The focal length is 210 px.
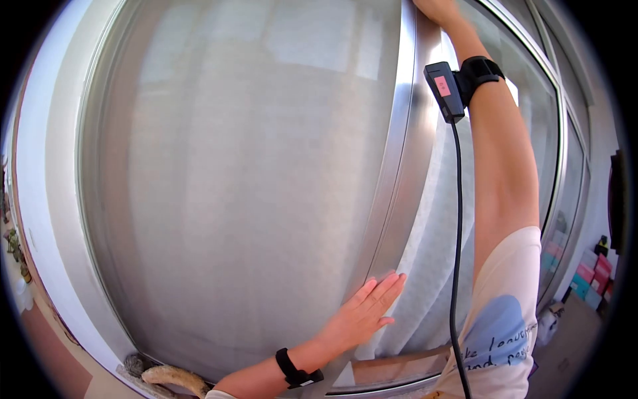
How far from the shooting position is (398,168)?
243 millimetres

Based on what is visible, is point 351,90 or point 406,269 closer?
point 351,90

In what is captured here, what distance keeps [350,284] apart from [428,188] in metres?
0.297

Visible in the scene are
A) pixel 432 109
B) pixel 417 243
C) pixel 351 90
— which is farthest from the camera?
pixel 417 243

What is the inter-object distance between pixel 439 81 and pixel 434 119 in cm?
6.9

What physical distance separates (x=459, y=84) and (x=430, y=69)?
0.123 feet

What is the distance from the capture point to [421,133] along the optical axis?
0.229 meters

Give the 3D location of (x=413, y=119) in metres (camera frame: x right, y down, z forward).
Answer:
(0.129, -0.106, 0.225)

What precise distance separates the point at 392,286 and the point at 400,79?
0.294 metres

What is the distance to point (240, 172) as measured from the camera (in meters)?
0.416

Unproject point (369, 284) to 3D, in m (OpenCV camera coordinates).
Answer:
(0.084, 0.124, 0.280)

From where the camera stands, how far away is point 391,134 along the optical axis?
23.3 centimetres

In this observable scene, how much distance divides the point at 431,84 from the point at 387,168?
0.122 meters

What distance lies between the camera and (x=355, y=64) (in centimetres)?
35.7

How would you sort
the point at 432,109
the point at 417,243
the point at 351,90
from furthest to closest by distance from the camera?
the point at 417,243 > the point at 351,90 > the point at 432,109

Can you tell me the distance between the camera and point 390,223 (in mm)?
262

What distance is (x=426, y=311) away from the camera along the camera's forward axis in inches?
22.57

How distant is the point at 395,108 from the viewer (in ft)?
0.732

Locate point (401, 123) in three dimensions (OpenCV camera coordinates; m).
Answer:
(0.112, -0.098, 0.228)

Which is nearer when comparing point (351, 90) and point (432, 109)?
point (432, 109)

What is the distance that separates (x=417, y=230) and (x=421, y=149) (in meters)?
0.286

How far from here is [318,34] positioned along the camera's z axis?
1.073ft
